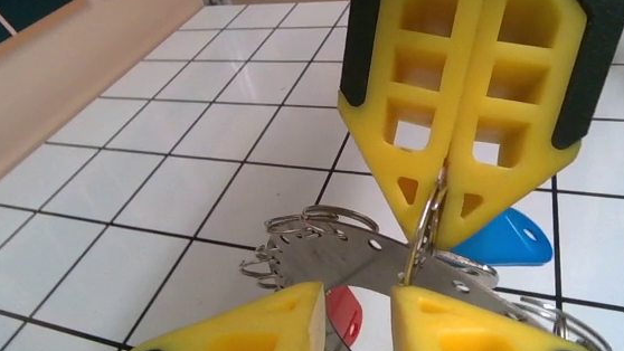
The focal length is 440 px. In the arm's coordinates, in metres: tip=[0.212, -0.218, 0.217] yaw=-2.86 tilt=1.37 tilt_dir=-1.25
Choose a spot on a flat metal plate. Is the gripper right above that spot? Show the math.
Flat metal plate: at (332, 257)
Spot straight below the gripper: below the picture
Error right in the picture ≈ -0.007 m
Error up in the picture ≈ 0.015 m
Picture right, in the arm's axes = (cos(yaw), sin(yaw)) = (cos(-2.86), sin(-2.86)) = (-0.961, -0.278)
Picture up, in the arm's axes = (-sin(yaw), cos(yaw)) = (0.278, -0.961)
Move = error right × picture right + error up × picture up = -0.007 × (-0.961, -0.278) + 0.015 × (0.278, -0.961) = (0.011, -0.012) m
Target = tip + move = (0.212, -0.218) + (0.011, -0.012) = (0.223, -0.230) m
Length of the move = √(0.011² + (-0.012)²) = 0.016 m
Lined up (within 0.02 m)? 0.016 < 0.02, so yes
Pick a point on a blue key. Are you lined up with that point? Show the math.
Blue key: at (506, 237)
Spot straight below the gripper: below the picture
Error right in the picture ≈ 0.038 m
Error up in the picture ≈ 0.030 m
Picture right, in the arm's axes = (cos(yaw), sin(yaw)) = (cos(-2.86), sin(-2.86)) = (-0.961, -0.278)
Picture up, in the arm's axes = (-sin(yaw), cos(yaw)) = (0.278, -0.961)
Move = error right × picture right + error up × picture up = 0.038 × (-0.961, -0.278) + 0.030 × (0.278, -0.961) = (-0.028, -0.039) m
Target = tip + move = (0.212, -0.218) + (-0.028, -0.039) = (0.184, -0.257) m
Length of the move = √((-0.028)² + (-0.039)²) = 0.048 m
Lined up (within 0.02 m)? 0.048 ≥ 0.02, so no
